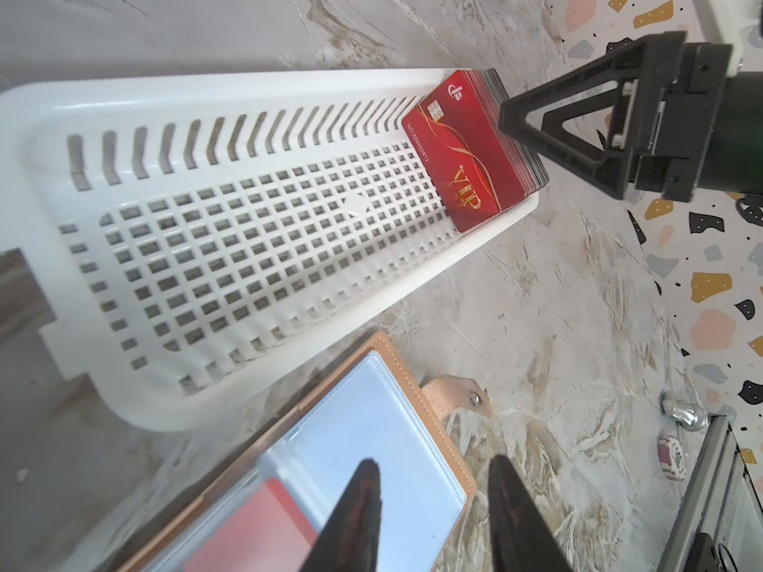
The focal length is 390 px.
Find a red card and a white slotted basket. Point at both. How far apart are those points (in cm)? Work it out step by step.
Red card: pixel (249, 532), depth ≈ 14.6 cm
White slotted basket: pixel (11, 142), depth ≈ 10.5 cm
Offset across the image ≈ 13.5 cm
Depth offset = 14.6 − 10.5 = 4.1 cm
Total distance = √(offset across the image² + depth offset²) = √(13.5² + 4.1²) = 14.1 cm
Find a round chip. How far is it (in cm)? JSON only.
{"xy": [671, 456], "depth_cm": 38.7}
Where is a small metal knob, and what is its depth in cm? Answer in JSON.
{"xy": [682, 418], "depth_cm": 42.1}
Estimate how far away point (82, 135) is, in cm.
12.5
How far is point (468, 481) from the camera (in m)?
0.217
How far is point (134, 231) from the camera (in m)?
0.150
